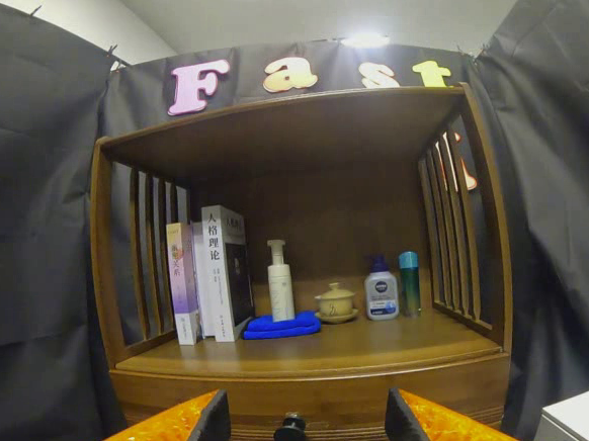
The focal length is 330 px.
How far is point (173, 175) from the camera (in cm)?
63.8
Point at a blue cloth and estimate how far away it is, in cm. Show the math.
Position in the image: (261, 328)
Opposite edges: (245, 329), (320, 321)
Apparent span = sqrt((320 - 245)^2 + (329 - 321)^2) = 75 px
Physical span ≈ 13.4 cm
Depth = focal length * physical span / apparent span = 330 * 13.4 / 75 = 59.0 cm
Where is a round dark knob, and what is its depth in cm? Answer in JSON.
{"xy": [288, 436], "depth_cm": 35.7}
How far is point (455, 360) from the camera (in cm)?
36.8
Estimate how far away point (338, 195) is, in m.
0.735
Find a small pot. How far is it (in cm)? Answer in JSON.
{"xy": [333, 299], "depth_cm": 64.0}
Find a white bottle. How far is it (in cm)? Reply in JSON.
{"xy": [279, 272], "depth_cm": 64.1}
